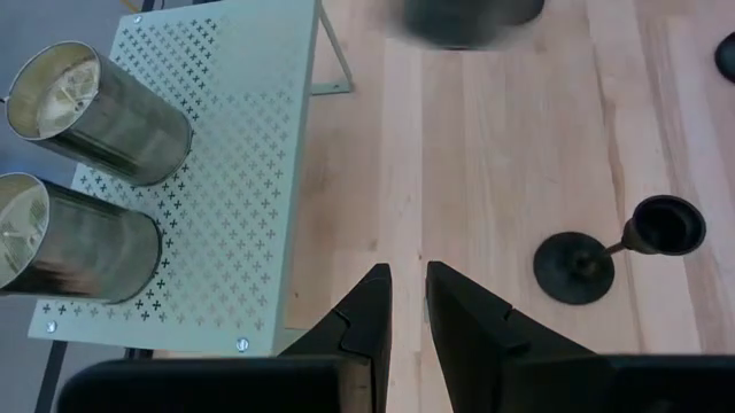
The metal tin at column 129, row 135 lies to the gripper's left.
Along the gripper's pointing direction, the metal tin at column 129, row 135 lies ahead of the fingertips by 16.7 cm.
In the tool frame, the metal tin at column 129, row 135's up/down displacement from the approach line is 1.6 cm up.
